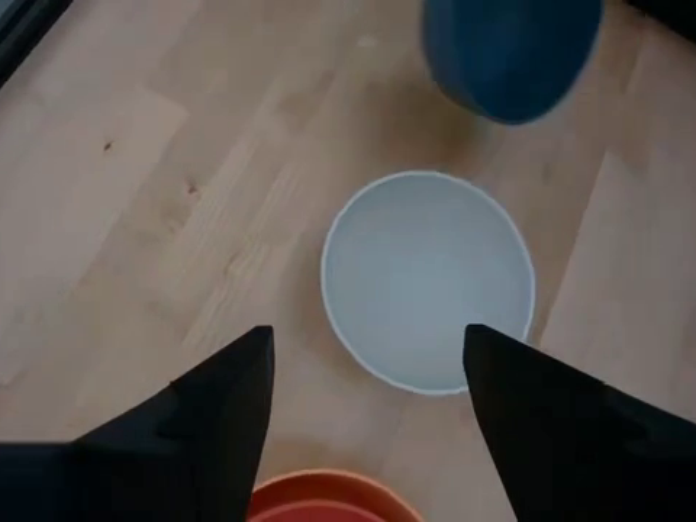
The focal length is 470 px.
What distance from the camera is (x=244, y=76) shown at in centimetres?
42.5

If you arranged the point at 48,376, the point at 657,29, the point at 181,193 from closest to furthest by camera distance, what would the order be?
the point at 48,376 < the point at 181,193 < the point at 657,29

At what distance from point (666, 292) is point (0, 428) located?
1.889 feet

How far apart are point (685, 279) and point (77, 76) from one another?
60.2 centimetres

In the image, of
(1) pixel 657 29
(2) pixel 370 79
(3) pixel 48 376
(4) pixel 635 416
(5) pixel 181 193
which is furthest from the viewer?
(1) pixel 657 29

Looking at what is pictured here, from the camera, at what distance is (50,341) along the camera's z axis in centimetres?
31.5

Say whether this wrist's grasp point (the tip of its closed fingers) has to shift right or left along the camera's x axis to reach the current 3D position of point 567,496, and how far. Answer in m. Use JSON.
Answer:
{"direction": "right", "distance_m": 0.028}

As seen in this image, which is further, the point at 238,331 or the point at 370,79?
the point at 370,79

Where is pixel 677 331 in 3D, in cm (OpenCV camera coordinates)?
(31.7, 6.8, 46.4)

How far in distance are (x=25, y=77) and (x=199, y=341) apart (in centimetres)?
26.1

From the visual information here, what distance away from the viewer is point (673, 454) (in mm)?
54

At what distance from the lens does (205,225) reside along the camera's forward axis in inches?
14.63

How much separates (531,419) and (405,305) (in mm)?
305

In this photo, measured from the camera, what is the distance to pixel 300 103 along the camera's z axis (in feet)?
1.414

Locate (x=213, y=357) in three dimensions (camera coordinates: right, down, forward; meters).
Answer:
(-0.025, 0.018, 0.086)

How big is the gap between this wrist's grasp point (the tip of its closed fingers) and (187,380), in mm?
47

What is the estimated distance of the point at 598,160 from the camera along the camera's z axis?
50.5 centimetres

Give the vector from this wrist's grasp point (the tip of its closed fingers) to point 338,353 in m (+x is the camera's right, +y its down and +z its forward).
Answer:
(-0.013, 0.052, 0.259)

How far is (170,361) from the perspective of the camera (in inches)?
13.11

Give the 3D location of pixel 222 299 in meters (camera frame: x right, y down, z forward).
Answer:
(-0.097, 0.030, 0.357)

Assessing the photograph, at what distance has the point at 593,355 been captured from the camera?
430 millimetres

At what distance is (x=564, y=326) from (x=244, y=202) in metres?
0.305

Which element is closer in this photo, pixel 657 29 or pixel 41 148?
pixel 41 148

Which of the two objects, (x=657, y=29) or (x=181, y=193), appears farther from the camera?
(x=657, y=29)

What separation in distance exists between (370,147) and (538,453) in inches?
15.13

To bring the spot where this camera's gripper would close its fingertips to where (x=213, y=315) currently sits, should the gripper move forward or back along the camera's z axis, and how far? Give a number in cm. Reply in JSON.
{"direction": "forward", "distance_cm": 24.2}

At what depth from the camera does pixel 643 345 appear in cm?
44.7
